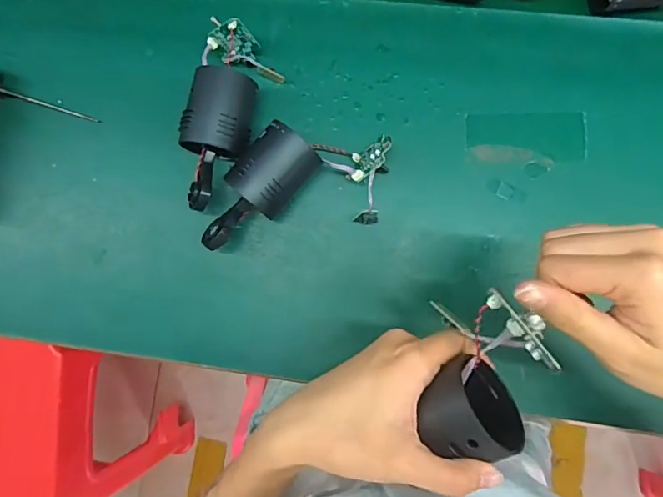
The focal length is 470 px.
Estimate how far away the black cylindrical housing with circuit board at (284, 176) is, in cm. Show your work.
Endpoints: (201, 242), (391, 138)
Real size ≈ 18.0 cm
Size in pixels = sqrt((391 - 201)^2 + (242 - 138)^2) = 217 px
Distance = focal length * real size / size in pixels = 470 * 18.0 / 217 = 39.0 cm
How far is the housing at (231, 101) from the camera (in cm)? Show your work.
Endpoints: (245, 26), (192, 209)
Real size ≈ 16.4 cm
Size in pixels = sqrt((245 - 192)^2 + (209 - 26)^2) = 191 px
Distance = focal length * real size / size in pixels = 470 * 16.4 / 191 = 40.4 cm
